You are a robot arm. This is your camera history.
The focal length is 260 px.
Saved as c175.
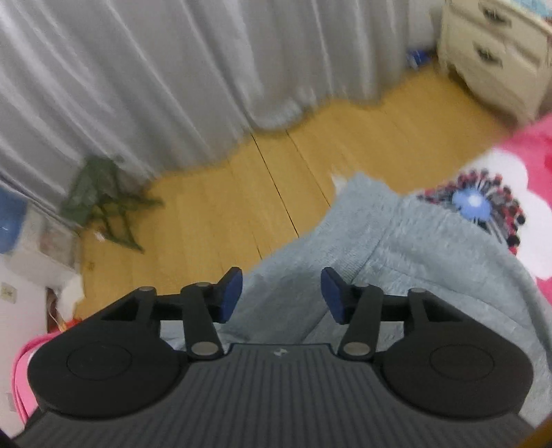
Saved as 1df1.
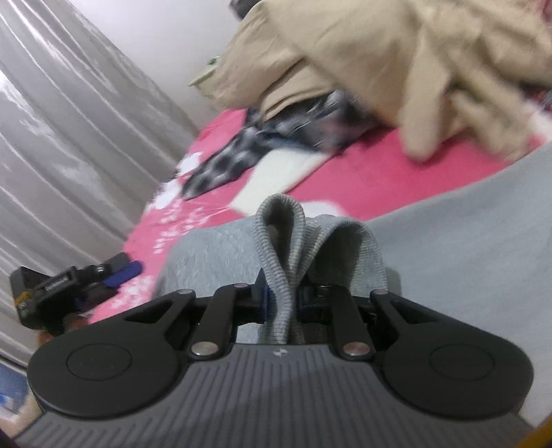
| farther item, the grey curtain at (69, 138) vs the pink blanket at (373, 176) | The grey curtain |
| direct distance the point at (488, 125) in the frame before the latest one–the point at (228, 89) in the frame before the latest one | 1.076 metres |
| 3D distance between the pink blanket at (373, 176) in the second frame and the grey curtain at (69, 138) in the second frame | 1.416 metres |
